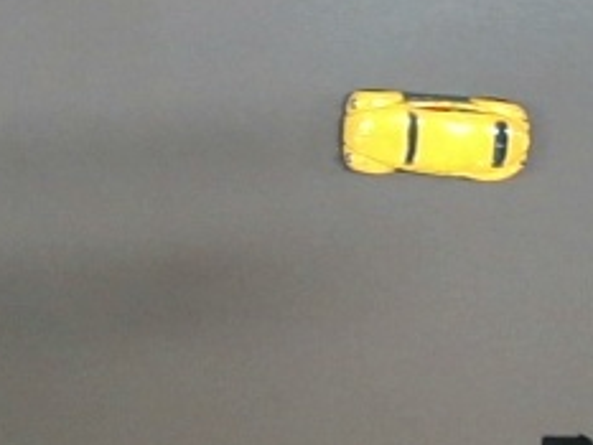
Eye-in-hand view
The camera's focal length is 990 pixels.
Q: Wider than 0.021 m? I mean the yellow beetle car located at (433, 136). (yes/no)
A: yes
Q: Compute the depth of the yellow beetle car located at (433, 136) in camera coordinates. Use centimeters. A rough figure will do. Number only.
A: 54
